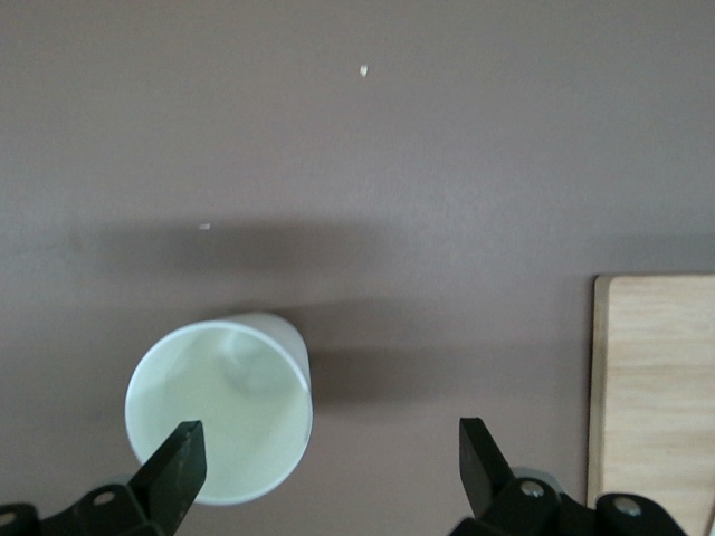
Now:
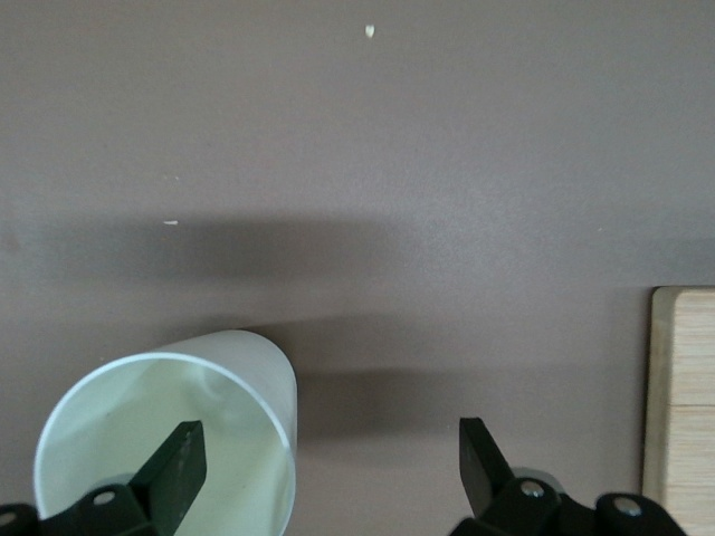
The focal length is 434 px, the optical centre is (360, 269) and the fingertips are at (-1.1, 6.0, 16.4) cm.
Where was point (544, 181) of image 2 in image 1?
[506, 189]
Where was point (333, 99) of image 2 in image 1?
[335, 126]
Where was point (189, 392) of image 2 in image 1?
[222, 365]
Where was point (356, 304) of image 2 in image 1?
[355, 291]
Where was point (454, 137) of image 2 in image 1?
[432, 155]
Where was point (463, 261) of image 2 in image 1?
[441, 256]
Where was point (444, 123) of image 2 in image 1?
[424, 143]
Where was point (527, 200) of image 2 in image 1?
[493, 205]
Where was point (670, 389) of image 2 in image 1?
[606, 355]
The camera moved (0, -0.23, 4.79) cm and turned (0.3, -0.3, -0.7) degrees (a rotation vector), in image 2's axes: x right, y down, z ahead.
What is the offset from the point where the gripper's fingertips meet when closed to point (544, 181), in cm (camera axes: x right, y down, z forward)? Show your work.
Same point in image 1: (506, 189)
Lens distortion: small
With the camera's turn undone = (506, 189) rotated by (-0.3, 0.3, 0.7) degrees = (509, 193)
Shift in x = 509 - 544 = -35 px
Pixels from centre = 509 - 360 = 149 px
Depth = (focal length · move right - pixels from centre · move ahead) / shift = (434 · 0 - 149 · 4.79) / (-35) = (0 - 713.71) / (-35) = -713.71 / (-35) = 20.4 cm
Right of the camera = (x - centre x) · depth / focal length = (544 - 360) · 20.4 / 434 = 8.6 cm
Down from the camera = (y - centre y) · depth / focal length = (181 - 269) · 20.4 / 434 = -4.1 cm
Offset = (right, down, depth) - fingertips = (8.6, -4.1, 20.4) - (-1.1, 6.0, 16.4) = (9.7, -10.1, 4.0) cm
If I closed now, would that point be between the fingertips? no
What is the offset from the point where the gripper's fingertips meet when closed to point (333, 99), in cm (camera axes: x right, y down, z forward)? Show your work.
Same point in image 1: (335, 126)
Lens distortion: small
With the camera's turn undone = (335, 126) rotated by (-0.3, 0.3, 0.7) degrees = (339, 128)
Shift in y = 128 - 99 = 29 px
Pixels from centre = 128 - 269 = -141 px
Depth = (focal length · move down - pixels from centre · move ahead) / shift = (434 · (-0.23) - (-141) · 4.79) / 29 = (-99.82 - (-675.39)) / 29 = 575.57 / 29 = 19.8 cm
Right of the camera = (x - centre x) · depth / focal length = (333 - 360) · 19.8 / 434 = -1.2 cm
Down from the camera = (y - centre y) · depth / focal length = (99 - 269) · 19.8 / 434 = -7.8 cm
Offset = (right, down, depth) - fingertips = (-1.2, -7.8, 19.8) - (-1.1, 6.0, 16.4) = (-0.1, -13.8, 3.4) cm
If I closed now, would that point be between the fingertips? no
